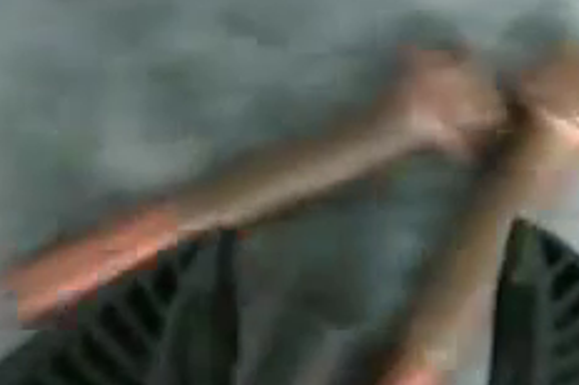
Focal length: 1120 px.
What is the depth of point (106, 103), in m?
0.17
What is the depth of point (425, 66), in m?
0.15
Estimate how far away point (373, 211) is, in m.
0.16
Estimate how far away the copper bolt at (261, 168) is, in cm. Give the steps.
Physical size: about 6.7 cm
Edges: (43, 251), (492, 82)
Size in pixels = sqrt((492 - 43)^2 + (251 - 82)^2) = 480 px
Distance = focal length * physical size / size in pixels = 1120 * 6.7 / 480 = 15.6 cm
